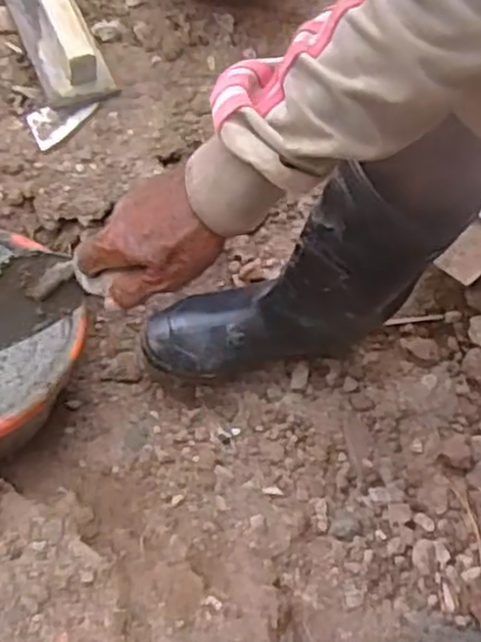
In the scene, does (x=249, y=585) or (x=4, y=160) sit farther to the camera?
(x=4, y=160)

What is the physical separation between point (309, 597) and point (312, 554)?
0.05 metres

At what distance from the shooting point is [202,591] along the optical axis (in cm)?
71.3

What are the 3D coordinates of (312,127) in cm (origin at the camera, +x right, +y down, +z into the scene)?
(4.1, -11.1, 41.0)

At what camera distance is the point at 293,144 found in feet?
1.33

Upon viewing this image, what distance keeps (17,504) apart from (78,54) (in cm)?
44.6

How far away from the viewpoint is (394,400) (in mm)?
886

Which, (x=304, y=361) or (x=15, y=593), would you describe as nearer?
(x=15, y=593)

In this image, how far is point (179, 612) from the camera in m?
0.69

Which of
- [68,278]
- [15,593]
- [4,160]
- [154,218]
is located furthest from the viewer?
[4,160]

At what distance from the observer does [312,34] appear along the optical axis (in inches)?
15.90

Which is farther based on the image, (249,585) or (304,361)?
(304,361)

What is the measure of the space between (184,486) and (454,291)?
1.221ft

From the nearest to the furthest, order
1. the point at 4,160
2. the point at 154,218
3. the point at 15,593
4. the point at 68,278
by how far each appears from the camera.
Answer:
the point at 154,218, the point at 68,278, the point at 15,593, the point at 4,160

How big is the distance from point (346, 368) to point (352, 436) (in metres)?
0.08

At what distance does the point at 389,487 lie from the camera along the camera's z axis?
2.758 ft

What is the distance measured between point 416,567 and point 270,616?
0.18 meters

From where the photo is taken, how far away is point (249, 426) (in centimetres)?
87.5

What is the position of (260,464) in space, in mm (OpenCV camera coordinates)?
(22, 151, 855)

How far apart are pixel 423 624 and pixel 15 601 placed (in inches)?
14.36

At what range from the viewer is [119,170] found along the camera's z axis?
2.648ft

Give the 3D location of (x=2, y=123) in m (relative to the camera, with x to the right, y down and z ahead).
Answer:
(-0.270, -0.224, 0.820)

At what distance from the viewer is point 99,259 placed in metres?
0.52
